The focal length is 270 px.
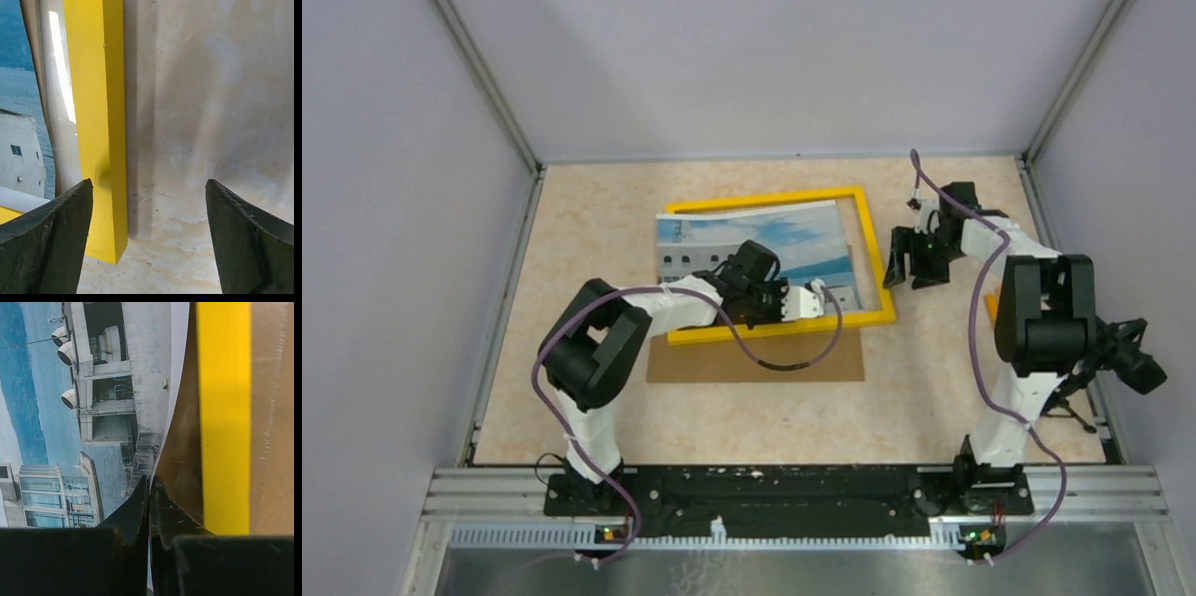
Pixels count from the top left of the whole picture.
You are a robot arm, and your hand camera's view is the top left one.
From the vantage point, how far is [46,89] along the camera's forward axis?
0.171 metres

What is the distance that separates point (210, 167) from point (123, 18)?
92mm

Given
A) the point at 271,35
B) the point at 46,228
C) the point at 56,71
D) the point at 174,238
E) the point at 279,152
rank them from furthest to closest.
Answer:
the point at 174,238, the point at 56,71, the point at 279,152, the point at 271,35, the point at 46,228

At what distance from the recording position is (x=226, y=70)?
0.126 m

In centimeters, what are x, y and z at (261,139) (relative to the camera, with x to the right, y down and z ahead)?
(5.9, -0.4, 13.4)

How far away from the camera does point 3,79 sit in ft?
0.586

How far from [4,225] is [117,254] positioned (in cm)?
11.2

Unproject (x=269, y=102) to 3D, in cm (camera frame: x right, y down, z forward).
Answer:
(5.9, -2.1, 12.5)

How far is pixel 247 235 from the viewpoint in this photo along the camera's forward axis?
0.082 meters

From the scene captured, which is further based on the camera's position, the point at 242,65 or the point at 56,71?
the point at 56,71

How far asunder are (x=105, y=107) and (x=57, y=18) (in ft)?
0.194

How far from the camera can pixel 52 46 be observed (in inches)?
6.10

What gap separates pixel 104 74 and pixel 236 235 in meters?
0.092

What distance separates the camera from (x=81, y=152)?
0.502ft

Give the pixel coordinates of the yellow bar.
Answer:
[92,92]

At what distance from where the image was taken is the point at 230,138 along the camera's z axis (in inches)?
5.51

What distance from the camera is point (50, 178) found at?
0.206 meters

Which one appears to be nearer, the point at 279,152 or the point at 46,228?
the point at 46,228
